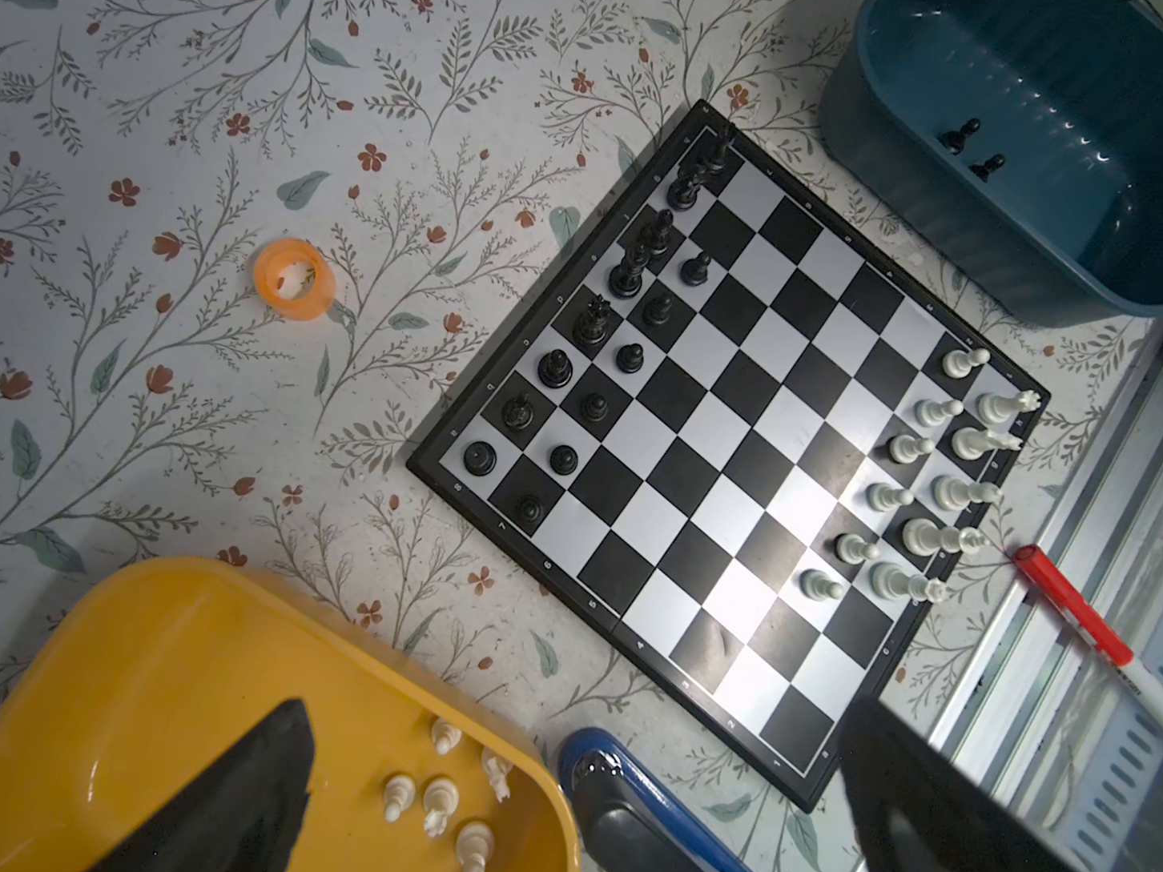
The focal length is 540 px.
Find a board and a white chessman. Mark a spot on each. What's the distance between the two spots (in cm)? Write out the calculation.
Board: at (732, 455), depth ≈ 31.3 cm
White chessman: at (956, 492), depth ≈ 31.4 cm
Gap across the image ≈ 13.2 cm
Depth gap = 31.4 - 31.3 = 0.1 cm
Total distance = √(gap across the image² + depth gap²) = √(13.2² + 0.1²) = 13.2 cm
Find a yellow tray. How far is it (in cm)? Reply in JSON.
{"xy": [193, 642], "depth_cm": 28.4}
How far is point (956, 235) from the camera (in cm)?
33.7
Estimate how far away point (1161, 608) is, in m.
0.342
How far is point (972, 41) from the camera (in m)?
0.380
